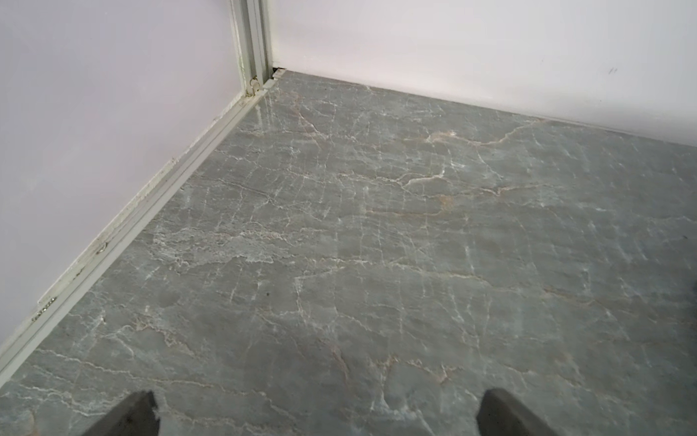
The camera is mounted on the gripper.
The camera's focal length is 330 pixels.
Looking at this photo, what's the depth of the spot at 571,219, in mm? 287 mm
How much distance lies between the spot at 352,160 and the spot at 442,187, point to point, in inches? 3.3 in
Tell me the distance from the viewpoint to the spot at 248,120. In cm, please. 35.2 cm
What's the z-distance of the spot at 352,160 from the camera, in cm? 31.8 cm
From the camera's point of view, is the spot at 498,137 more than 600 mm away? nope
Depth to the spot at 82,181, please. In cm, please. 25.5 cm
